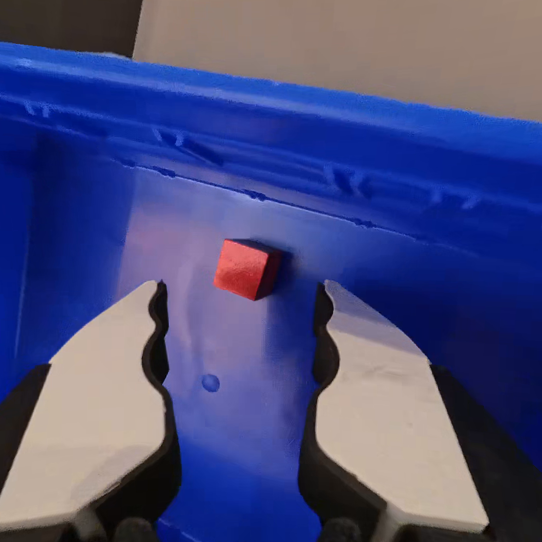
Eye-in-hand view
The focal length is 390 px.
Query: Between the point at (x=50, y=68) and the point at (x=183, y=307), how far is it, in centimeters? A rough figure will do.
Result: 12 cm
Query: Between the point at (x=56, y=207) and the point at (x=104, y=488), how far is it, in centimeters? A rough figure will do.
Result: 19 cm
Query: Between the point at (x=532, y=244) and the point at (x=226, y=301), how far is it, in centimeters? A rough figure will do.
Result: 12 cm
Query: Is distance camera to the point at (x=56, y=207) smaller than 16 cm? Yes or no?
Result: no
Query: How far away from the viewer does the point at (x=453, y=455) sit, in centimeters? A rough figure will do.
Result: 7 cm
